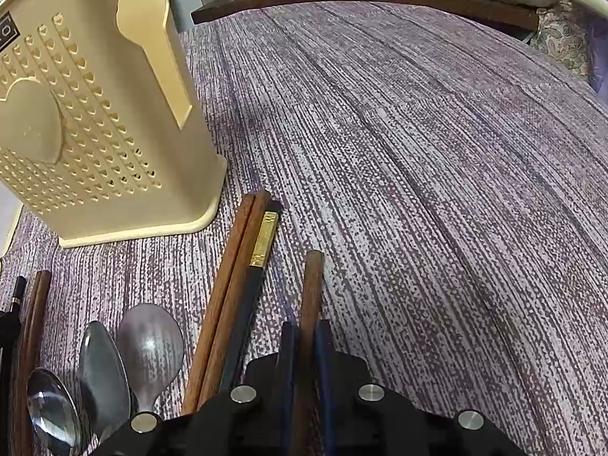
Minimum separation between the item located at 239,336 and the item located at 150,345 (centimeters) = 2.0
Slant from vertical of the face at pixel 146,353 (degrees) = 64
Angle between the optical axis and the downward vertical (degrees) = 38
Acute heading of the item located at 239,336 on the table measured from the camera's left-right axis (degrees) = 79
